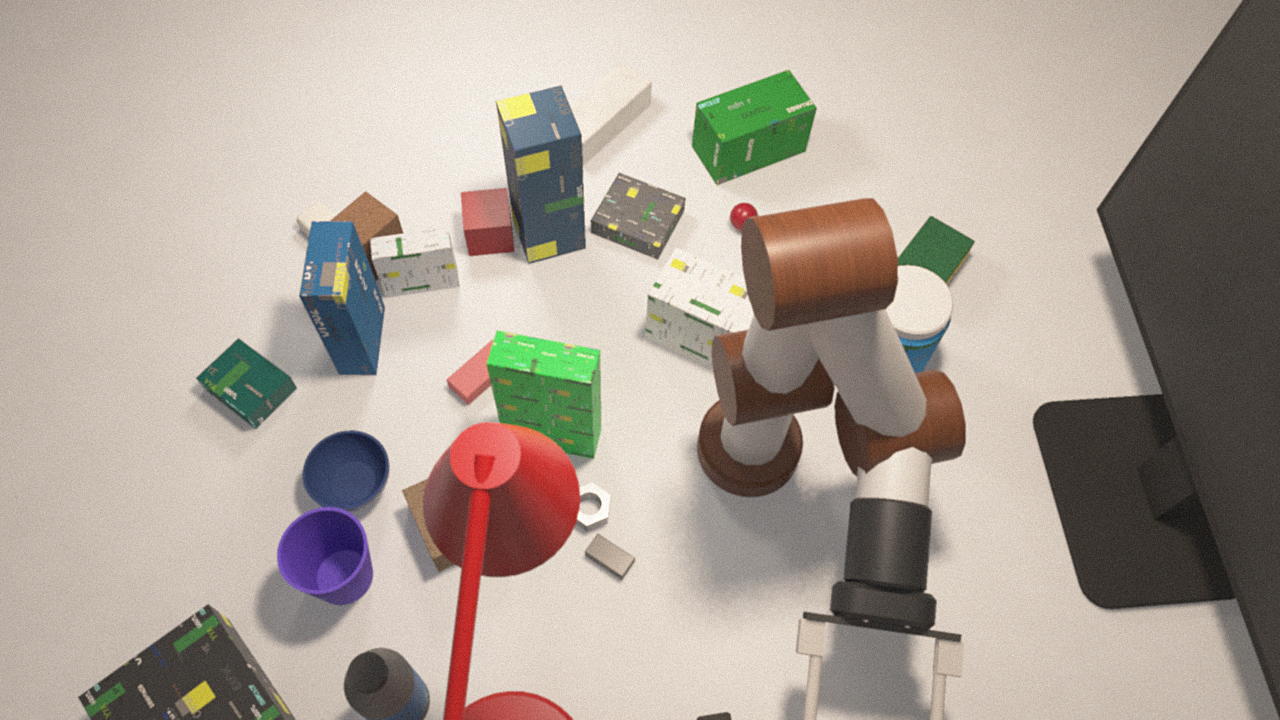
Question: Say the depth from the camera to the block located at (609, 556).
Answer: 0.985 m

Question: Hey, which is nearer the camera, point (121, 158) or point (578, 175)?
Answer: point (578, 175)

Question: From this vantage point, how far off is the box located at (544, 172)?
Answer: 1.024 m

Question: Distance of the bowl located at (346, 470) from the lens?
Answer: 1.029 m

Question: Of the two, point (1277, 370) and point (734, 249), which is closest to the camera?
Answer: point (1277, 370)

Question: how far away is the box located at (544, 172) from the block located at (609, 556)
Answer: 0.384 m

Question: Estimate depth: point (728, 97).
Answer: 1.175 m

